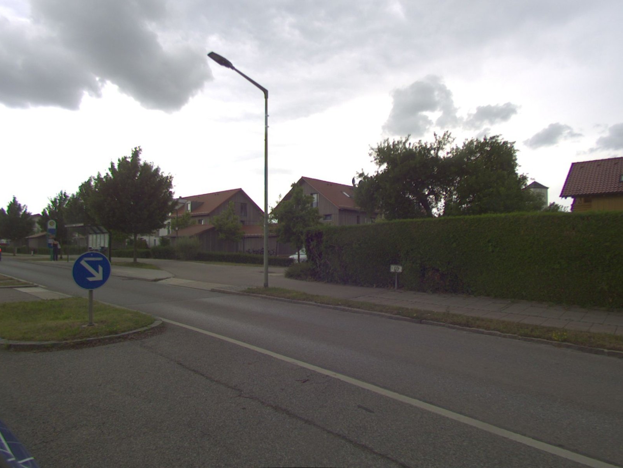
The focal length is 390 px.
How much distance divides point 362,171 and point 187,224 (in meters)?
25.0

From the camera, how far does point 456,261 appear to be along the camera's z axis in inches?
404

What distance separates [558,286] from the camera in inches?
349

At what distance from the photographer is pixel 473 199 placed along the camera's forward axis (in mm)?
15373

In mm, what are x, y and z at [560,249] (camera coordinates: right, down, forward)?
(5430, 336, 8622)

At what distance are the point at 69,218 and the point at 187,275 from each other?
701 inches

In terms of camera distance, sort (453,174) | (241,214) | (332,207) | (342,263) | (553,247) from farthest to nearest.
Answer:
1. (241,214)
2. (332,207)
3. (453,174)
4. (342,263)
5. (553,247)

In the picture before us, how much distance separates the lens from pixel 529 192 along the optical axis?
16.8 metres

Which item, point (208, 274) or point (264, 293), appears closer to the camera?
point (264, 293)

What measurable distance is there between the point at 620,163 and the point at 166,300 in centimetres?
3238

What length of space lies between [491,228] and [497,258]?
722 millimetres

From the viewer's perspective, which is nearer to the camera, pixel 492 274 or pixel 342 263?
pixel 492 274

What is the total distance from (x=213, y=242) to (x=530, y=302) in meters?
30.5

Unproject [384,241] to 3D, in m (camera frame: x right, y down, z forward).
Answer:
(2.20, 0.24, 11.74)

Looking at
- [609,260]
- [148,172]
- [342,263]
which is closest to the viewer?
[609,260]

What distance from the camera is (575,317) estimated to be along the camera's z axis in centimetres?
810

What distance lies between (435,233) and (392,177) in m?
6.66

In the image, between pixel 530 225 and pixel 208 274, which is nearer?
pixel 530 225

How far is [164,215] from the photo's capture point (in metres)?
24.3

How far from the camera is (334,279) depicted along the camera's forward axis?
43.9ft

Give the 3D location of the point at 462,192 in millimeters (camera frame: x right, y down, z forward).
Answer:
(5994, -1620, 15589)

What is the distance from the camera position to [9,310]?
7747 mm

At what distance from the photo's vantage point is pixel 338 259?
1302cm
